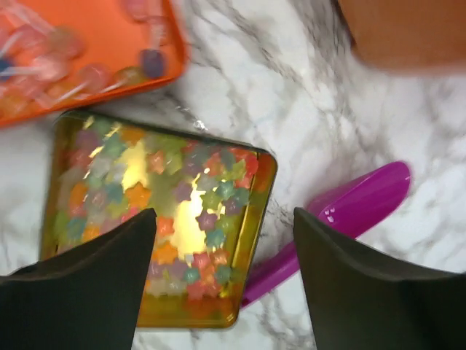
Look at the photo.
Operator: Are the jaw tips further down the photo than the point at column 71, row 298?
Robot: No.
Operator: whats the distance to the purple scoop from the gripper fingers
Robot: 0.187 m.
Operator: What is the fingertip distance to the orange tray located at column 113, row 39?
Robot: 0.178 m.
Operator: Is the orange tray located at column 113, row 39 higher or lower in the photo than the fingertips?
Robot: Higher.
